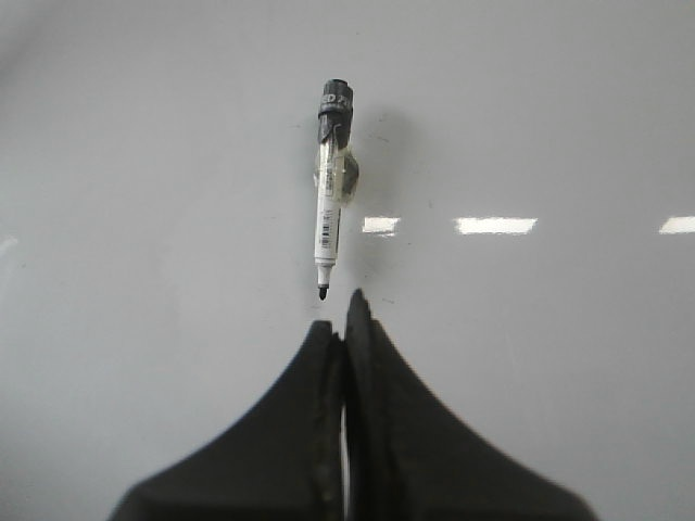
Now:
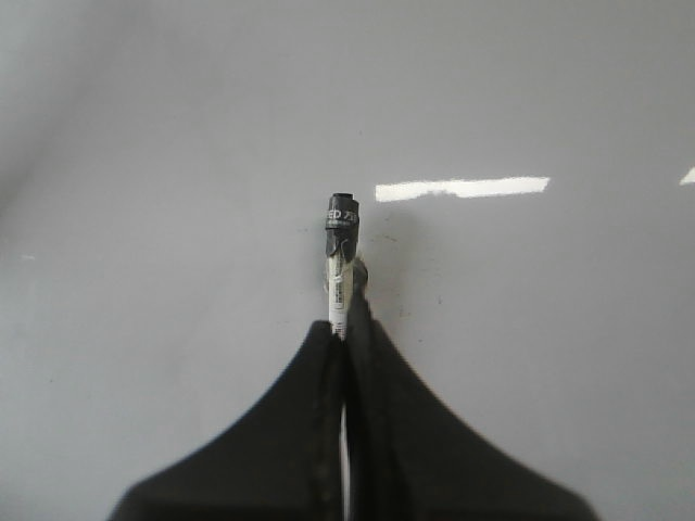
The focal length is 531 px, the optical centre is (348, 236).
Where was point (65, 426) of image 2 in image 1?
[34, 312]
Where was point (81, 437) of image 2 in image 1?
[50, 326]
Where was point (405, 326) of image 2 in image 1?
[395, 228]
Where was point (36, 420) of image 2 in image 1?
[3, 305]
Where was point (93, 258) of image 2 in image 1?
[79, 140]
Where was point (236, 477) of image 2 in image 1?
on the gripper
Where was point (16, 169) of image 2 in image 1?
[9, 47]
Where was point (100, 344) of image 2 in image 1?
[78, 228]
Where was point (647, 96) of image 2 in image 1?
[639, 15]
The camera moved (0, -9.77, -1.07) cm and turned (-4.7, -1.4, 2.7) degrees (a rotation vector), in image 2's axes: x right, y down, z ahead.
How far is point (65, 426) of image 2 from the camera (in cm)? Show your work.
In image 1: (34, 312)
Lens distortion: small
Corrected for the turn = (34, 312) rotated by (4.7, 1.4, -2.7) degrees = (57, 281)
Shift in y = 281 − 426 = -145 px
Pixels from centre = 281 − 236 = 45 px
Depth = (focal length × move down − pixels from centre × move ahead) / shift = (531 × (-9.77) − 45 × (-1.07)) / (-145) = (-5187.87 − (-48.15)) / (-145) = -5139.72 / (-145) = 35.4 cm
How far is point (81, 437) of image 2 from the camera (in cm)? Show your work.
In image 1: (50, 326)
Lens distortion: small
Corrected for the turn = (50, 326) rotated by (4.7, 1.4, -2.7) degrees = (74, 294)
Shift in y = 294 − 437 = -143 px
Pixels from centre = 294 − 236 = 58 px
Depth = (focal length × move down − pixels from centre × move ahead) / shift = (531 × (-9.77) − 58 × (-1.07)) / (-143) = (-5187.87 − (-62.06)) / (-143) = -5125.81 / (-143) = 35.8 cm
